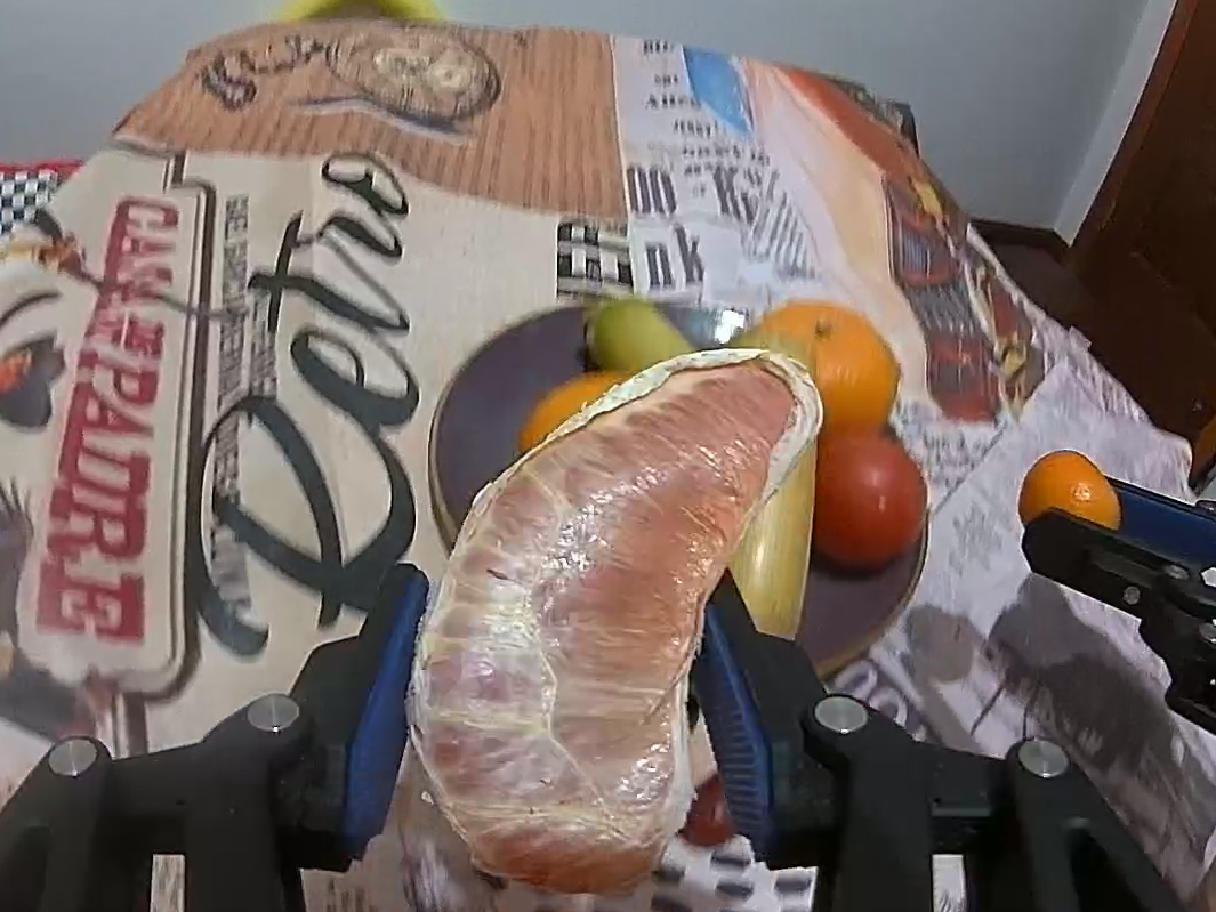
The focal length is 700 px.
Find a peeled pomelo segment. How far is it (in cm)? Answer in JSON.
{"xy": [581, 574], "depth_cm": 10.3}
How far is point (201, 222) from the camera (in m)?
0.33
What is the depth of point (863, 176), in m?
0.46
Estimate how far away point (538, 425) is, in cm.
22.8
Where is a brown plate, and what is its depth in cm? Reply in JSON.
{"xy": [480, 414], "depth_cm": 26.4}
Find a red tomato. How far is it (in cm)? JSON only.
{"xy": [867, 482], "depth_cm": 22.2}
